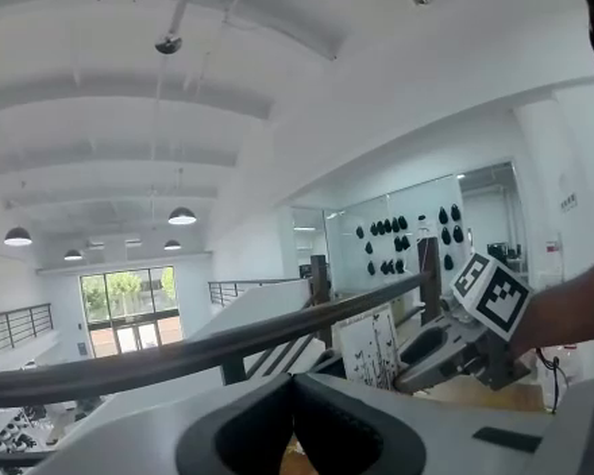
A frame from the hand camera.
The actual distance between the spot at (321, 141) and the spot at (412, 203) is close to 2.04 metres.
The camera is separated from the spot at (321, 141) by 2.51 metres.
The camera is separated from the spot at (180, 109) by 2.75 metres.
Between the spot at (320, 344) and the spot at (412, 203), the one that comes first in depth is the spot at (320, 344).
From where the picture was taken, the spot at (377, 232) is about 3.99 metres away.
The spot at (130, 153) appears at a camera distance of 3.17 metres.
The 3D distance between the spot at (463, 193) and the spot at (130, 153) comes to 8.19 metres.
